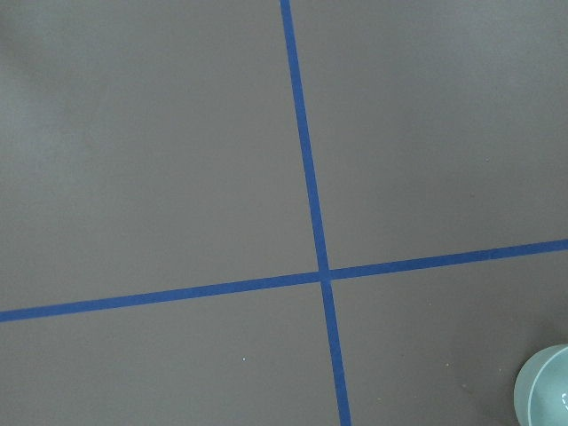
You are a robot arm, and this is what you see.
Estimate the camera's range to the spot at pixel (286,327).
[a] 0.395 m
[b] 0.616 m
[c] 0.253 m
[a]
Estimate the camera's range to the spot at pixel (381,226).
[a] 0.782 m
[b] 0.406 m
[b]
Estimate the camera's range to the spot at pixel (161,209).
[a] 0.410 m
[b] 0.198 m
[a]
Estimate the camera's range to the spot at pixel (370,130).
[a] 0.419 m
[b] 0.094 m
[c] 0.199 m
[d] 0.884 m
[a]
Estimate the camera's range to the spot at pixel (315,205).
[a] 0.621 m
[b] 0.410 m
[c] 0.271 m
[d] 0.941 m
[b]
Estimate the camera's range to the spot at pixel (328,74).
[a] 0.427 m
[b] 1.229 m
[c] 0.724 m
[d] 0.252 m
[a]
